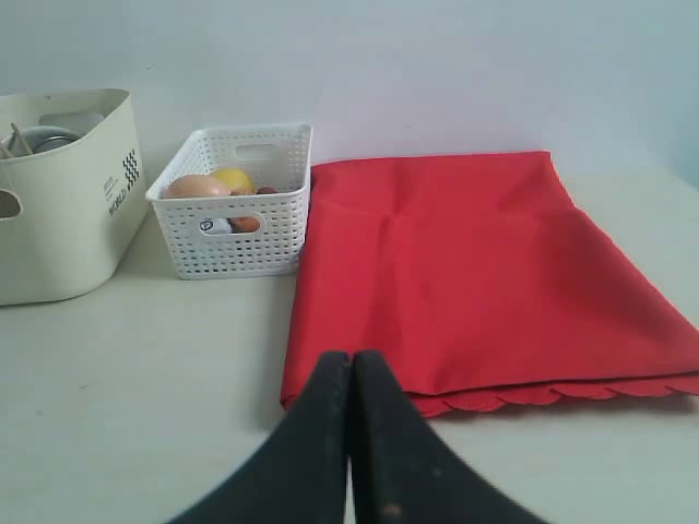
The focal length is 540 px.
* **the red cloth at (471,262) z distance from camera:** 51.7 cm.
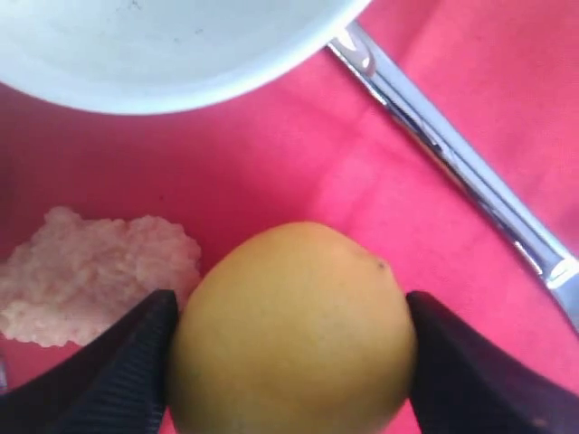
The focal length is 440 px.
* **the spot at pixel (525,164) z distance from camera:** 13.3 cm.
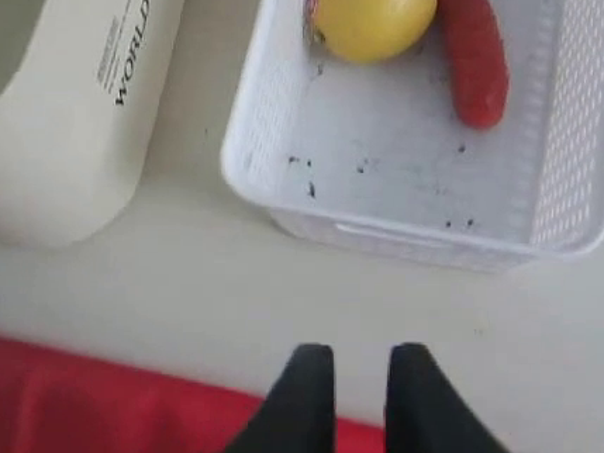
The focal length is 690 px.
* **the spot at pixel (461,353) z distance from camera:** 32.4 cm.
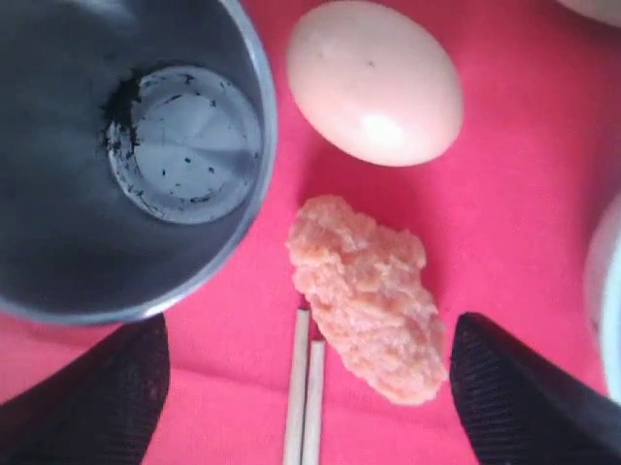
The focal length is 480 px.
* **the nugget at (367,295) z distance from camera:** 14.6 cm.
